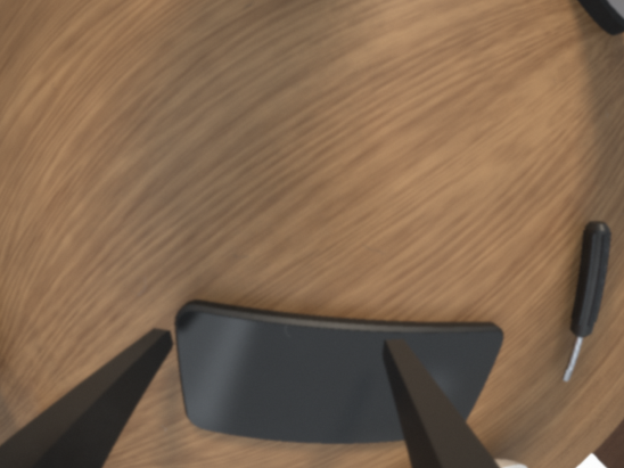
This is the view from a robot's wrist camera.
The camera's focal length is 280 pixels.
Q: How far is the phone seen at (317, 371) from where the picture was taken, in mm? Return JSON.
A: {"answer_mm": 101}
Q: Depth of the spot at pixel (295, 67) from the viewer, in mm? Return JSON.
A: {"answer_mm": 90}
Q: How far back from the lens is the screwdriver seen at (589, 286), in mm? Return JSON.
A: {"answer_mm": 99}
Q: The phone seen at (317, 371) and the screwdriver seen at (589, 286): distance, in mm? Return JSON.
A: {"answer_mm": 151}
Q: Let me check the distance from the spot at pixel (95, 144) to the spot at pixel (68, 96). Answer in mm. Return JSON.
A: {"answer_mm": 33}
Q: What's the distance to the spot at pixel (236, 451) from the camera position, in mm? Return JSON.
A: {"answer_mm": 119}
